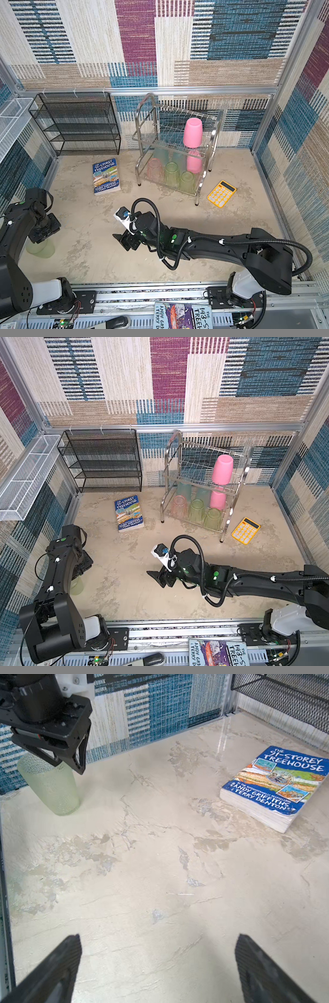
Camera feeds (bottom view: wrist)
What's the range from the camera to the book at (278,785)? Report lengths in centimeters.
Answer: 37.5 centimeters
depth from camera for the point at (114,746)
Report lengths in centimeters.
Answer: 55.9 centimeters
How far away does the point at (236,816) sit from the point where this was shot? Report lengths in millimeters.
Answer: 369 millimeters
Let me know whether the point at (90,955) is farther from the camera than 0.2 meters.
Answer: Yep
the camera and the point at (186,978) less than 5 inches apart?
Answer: Nope
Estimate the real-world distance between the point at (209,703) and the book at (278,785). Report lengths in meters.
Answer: 0.415 meters
